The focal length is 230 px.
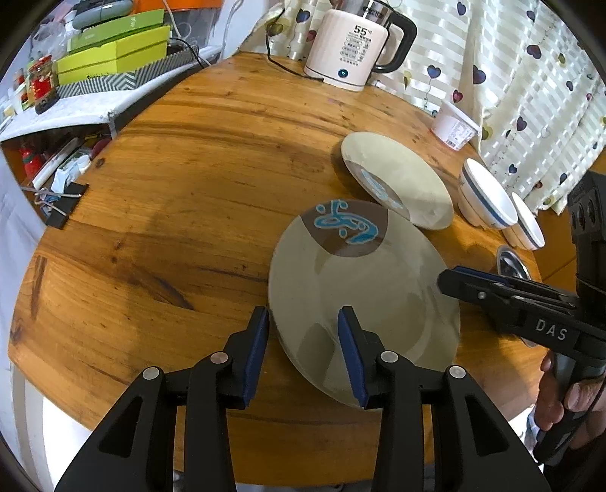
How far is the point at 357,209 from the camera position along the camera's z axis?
0.568 ft

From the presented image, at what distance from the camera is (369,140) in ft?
0.825

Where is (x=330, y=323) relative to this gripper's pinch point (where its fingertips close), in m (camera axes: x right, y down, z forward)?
(0.017, 0.006, 0.000)

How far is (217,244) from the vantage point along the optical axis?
15.2 centimetres

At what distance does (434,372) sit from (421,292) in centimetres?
10.4

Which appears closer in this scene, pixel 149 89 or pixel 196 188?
pixel 196 188

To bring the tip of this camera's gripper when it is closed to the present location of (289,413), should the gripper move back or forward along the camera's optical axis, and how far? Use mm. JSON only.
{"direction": "back", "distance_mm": 19}

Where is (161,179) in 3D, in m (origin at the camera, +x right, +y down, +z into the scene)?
(-0.119, -0.064, 0.166)

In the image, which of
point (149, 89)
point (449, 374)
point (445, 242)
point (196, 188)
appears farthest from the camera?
point (149, 89)

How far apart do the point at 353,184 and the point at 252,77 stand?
0.983ft

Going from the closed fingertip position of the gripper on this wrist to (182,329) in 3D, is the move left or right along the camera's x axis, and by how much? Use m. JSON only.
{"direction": "left", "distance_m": 0.069}

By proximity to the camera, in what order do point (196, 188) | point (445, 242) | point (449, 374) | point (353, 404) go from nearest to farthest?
point (449, 374), point (353, 404), point (196, 188), point (445, 242)

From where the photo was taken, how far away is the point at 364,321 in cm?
14.2

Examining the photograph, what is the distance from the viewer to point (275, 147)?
220 millimetres

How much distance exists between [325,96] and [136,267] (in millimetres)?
388

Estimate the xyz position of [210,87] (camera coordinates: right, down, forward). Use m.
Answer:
(-0.139, -0.253, 0.269)

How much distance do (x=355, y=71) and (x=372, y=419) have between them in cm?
55.1

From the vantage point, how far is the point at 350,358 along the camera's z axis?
0.288 feet

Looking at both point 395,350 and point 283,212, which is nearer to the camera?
point 395,350

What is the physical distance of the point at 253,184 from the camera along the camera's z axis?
0.187 meters

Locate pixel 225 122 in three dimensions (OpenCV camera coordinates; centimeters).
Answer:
(-8.7, -15.1, 22.6)

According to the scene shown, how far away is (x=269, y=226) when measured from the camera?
171 millimetres

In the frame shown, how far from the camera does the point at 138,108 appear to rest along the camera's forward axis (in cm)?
27.3

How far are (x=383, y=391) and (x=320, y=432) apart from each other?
77 millimetres

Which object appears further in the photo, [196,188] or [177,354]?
[196,188]

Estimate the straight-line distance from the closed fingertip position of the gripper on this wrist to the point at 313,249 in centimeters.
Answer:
4.2

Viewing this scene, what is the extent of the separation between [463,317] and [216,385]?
0.218m
